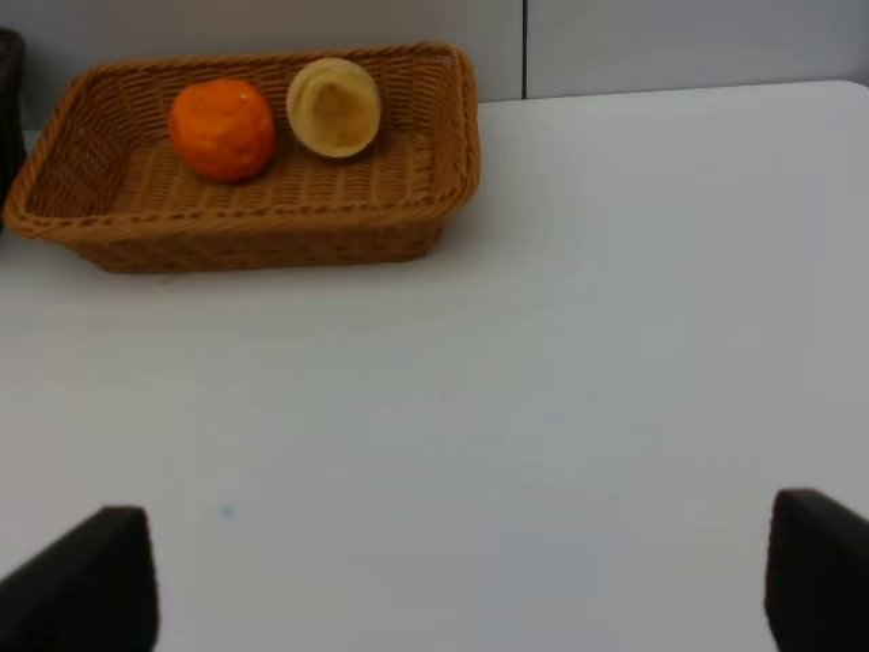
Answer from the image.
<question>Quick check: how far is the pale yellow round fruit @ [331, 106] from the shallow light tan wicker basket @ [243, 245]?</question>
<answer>0.122 m</answer>
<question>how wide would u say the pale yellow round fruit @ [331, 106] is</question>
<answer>0.065 m</answer>
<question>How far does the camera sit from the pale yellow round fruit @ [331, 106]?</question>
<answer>0.571 m</answer>
